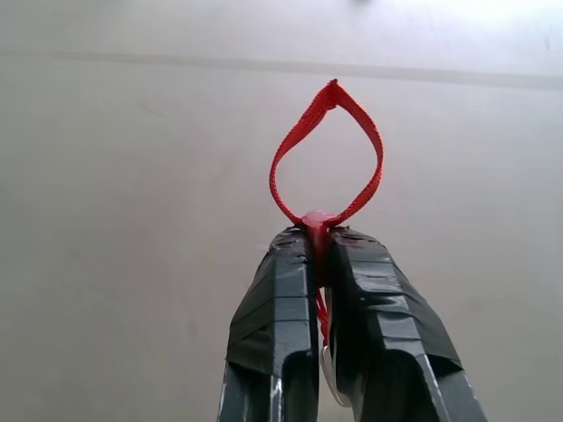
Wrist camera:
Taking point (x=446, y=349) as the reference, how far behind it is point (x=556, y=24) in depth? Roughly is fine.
21 cm.

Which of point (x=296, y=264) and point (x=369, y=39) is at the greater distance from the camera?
Point (x=369, y=39).

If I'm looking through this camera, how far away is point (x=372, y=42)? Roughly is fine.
26 cm.

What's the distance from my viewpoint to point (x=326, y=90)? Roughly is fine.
9 cm.

